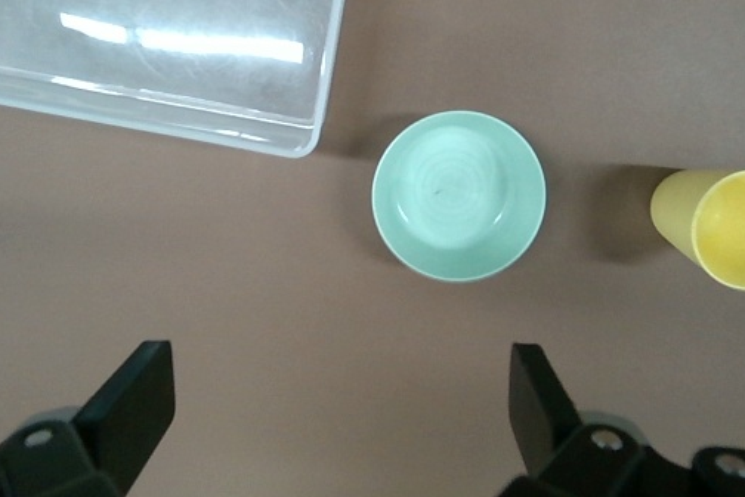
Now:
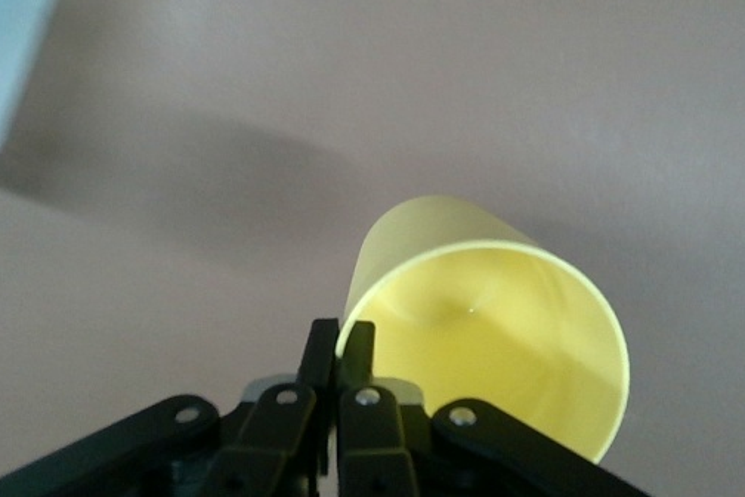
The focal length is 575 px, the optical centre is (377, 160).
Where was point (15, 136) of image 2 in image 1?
[333, 112]
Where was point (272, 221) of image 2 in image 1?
[534, 130]
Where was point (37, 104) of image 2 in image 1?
[345, 84]
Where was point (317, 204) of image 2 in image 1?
[565, 111]
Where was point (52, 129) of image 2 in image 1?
[359, 101]
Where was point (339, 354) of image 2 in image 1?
on the gripper
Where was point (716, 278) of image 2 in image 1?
out of view
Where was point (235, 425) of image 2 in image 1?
on the gripper
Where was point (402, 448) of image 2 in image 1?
on the gripper
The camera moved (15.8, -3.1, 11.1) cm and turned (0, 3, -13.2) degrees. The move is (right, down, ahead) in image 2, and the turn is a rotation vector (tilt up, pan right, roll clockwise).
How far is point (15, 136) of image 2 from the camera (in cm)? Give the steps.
In image 1: (333, 112)
Lens distortion: small
Corrected for the turn = (333, 112) rotated by (0, -3, 13.2) degrees = (315, 99)
Disparity in x = 315 - 15 = 300 px
Pixels from centre = 315 - 377 = -62 px
Depth = (focal length · move right - pixels from centre · move ahead) / disparity = (575 · 15.8 - (-62) · 11.1) / 300 = (9085 - (-688.2)) / 300 = 9773.2 / 300 = 32.6 cm
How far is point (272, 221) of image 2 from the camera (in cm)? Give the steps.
In image 1: (534, 130)
Lens distortion: small
Corrected for the turn = (534, 130) rotated by (0, -3, 13.2) degrees = (505, 163)
Disparity in x = 505 - 272 = 233 px
Pixels from centre = 505 - 377 = 128 px
Depth = (focal length · move right - pixels from centre · move ahead) / disparity = (575 · 15.8 - 128 · 11.1) / 233 = (9085 - 1420.8) / 233 = 7664.2 / 233 = 32.9 cm
